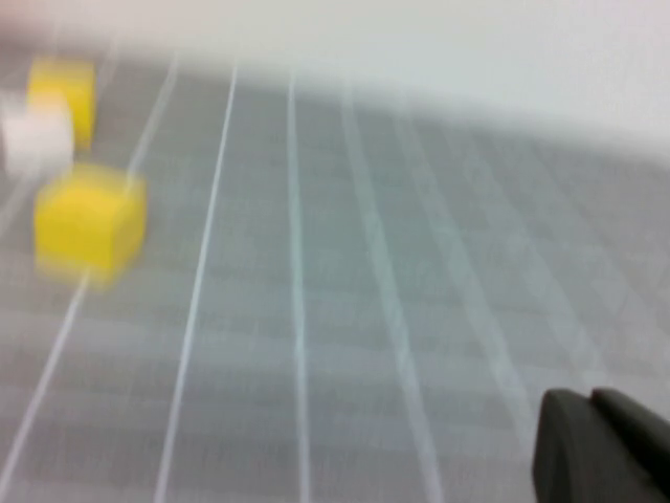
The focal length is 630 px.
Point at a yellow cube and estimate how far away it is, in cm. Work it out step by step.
Position in the image: (90, 222)
Edges: (35, 209), (143, 237)
Size in pixels = sqrt((143 - 35)**2 + (237 - 209)**2) = 112 px
Physical size ~ 5.0 cm
Distance = focal length * physical size / size in pixels = 630 * 5.0 / 112 = 28.1 cm
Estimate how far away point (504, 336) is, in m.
0.33
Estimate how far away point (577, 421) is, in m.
0.10
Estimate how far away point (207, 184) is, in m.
0.40
